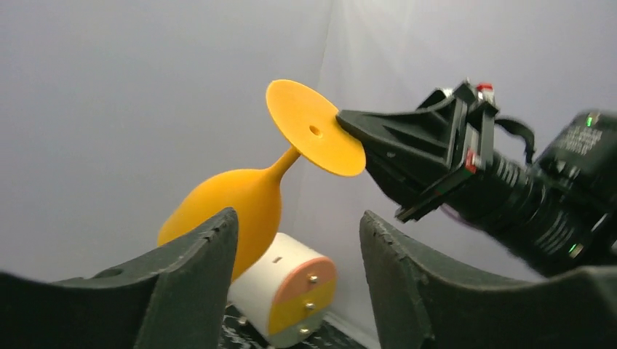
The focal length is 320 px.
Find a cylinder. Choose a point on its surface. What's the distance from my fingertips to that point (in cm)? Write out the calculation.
Where the fingertips would meet: at (297, 215), depth ≈ 14.9 cm
Cylinder: at (281, 294), depth ≈ 69.6 cm
Forward = object depth − fingertip depth = 69.6 − 14.9 = 54.7 cm
Right of the fingertips ≈ -4.4 cm
Down from the fingertips ≈ 24.1 cm
Straight-line distance = √(forward² + right² + down²) = √(54.7² + (-4.4)² + 24.1²) = 59.9 cm
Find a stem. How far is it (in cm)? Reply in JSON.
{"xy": [279, 167], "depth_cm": 22.0}
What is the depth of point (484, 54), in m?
0.637
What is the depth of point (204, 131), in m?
0.718
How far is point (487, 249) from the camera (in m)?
0.700
